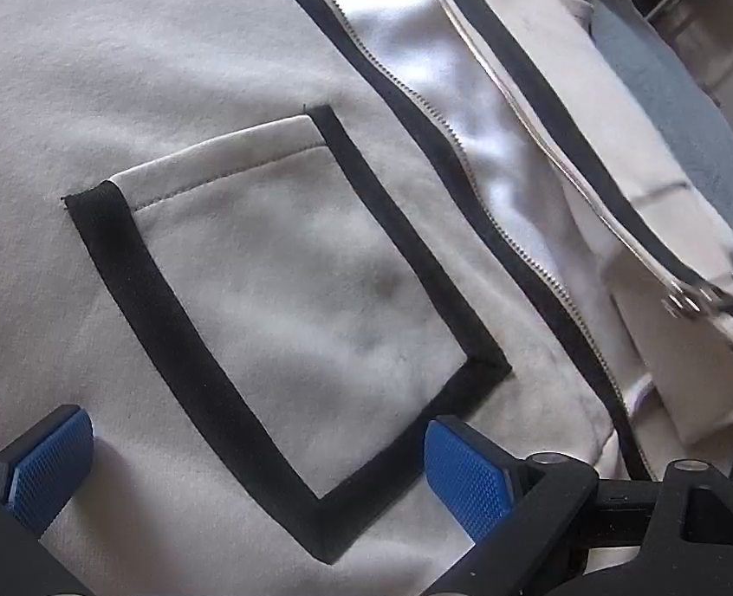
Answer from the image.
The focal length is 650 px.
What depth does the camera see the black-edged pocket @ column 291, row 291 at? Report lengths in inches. ~7.3 in
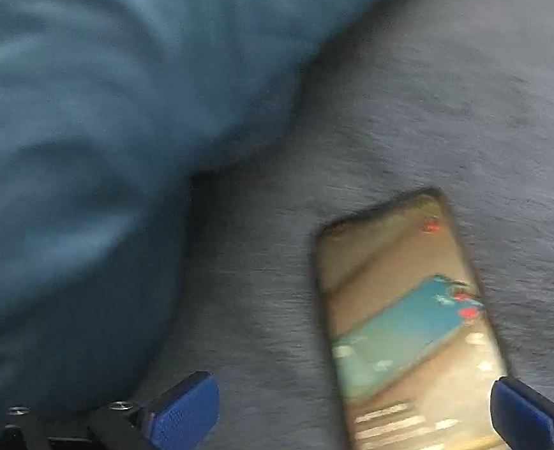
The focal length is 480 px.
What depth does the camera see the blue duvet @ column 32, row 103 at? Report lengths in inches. ~6.4 in
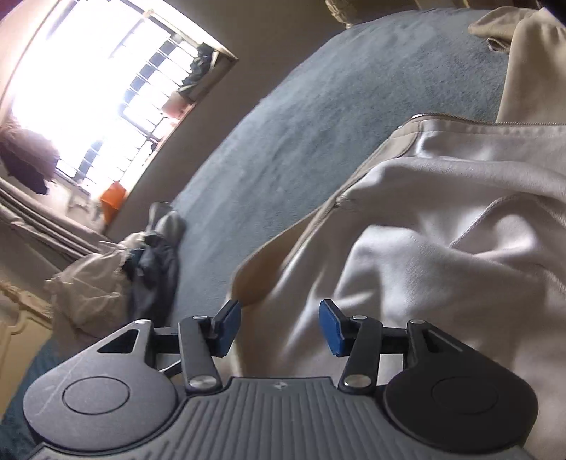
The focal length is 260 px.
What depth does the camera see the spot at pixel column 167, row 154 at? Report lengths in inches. ~53.0 in
